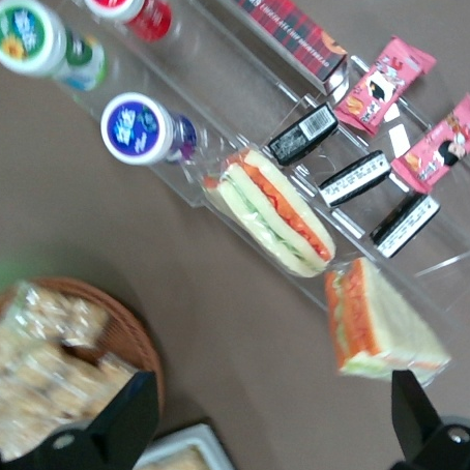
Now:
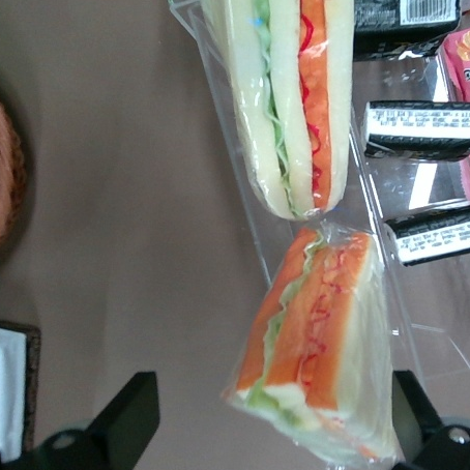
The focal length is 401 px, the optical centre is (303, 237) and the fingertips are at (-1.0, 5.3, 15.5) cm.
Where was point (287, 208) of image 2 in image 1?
[312, 271]
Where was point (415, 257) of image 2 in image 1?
[393, 250]
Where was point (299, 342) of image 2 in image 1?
[354, 332]
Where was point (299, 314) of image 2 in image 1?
[348, 319]
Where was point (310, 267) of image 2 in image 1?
[340, 293]
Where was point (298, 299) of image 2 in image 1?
[344, 312]
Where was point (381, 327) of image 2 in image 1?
[393, 300]
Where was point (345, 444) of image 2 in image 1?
[404, 364]
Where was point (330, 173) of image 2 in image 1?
[322, 242]
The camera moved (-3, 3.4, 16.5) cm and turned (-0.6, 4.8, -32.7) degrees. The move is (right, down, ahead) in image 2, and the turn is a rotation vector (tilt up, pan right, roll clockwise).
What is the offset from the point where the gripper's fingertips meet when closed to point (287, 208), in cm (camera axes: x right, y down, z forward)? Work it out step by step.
Match in image 1: (312, 271)
Lens distortion: small
Corrected for the turn = (312, 271) rotated by (0.6, -4.8, 32.7) degrees = (261, 257)
Parallax in y = 257 - 208 = 49 px
Pixels from centre = 257 - 237 = 20 px
Depth = (focal length × move down - pixels from centre × move ahead) / parallax = (401 × 3.4 - 20 × 16.5) / 49 = (1363.4 - 330) / 49 = 1033.4 / 49 = 21.1 cm
Right of the camera = (x - centre x) × depth / focal length = (287 - 303) × 21.1 / 401 = -0.8 cm
Down from the camera = (y - centre y) × depth / focal length = (208 - 237) × 21.1 / 401 = -1.5 cm
Offset = (right, down, depth) - fingertips = (-0.8, -1.5, 21.1) - (-1.0, 5.3, 15.5) = (0.2, -6.8, 5.6) cm
Between the fingers? no
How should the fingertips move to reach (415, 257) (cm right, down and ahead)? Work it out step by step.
Match in image 1: (393, 250)
Lens distortion: small
Corrected for the turn = (393, 250) rotated by (0.6, -4.8, 32.7) degrees = (340, 283)
Parallax in x = 340 - 415 = -75 px
Pixels from centre = 340 - 303 = 37 px
Depth = (focal length × move right - pixels from centre × move ahead) / parallax = (401 × (-3) - 37 × 16.5) / (-75) = (-1203 - 610.5) / (-75) = -1813.5 / (-75) = 24.2 cm
Right of the camera = (x - centre x) × depth / focal length = (415 - 303) × 24.2 / 401 = 6.8 cm
Down from the camera = (y - centre y) × depth / focal length = (257 - 237) × 24.2 / 401 = 1.2 cm
Offset = (right, down, depth) - fingertips = (6.8, 1.2, 24.2) - (-1.0, 5.3, 15.5) = (7.8, -4.1, 8.7) cm
Between the fingers? no
